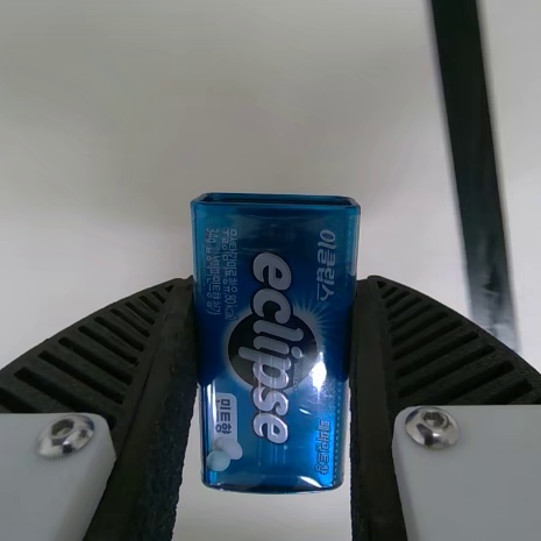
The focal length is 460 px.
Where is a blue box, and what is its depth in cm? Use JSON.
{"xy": [275, 454], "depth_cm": 11.2}
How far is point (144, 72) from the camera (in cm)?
16.2
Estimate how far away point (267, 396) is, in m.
0.110
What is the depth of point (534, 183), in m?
0.174
